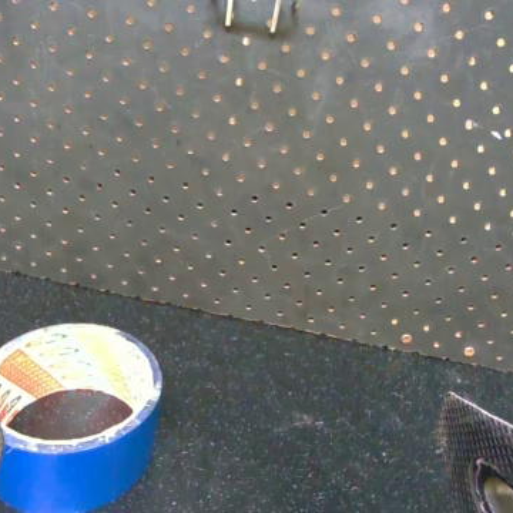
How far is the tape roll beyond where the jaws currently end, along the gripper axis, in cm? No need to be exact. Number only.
7
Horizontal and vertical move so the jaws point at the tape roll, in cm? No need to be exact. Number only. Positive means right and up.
-7, -11
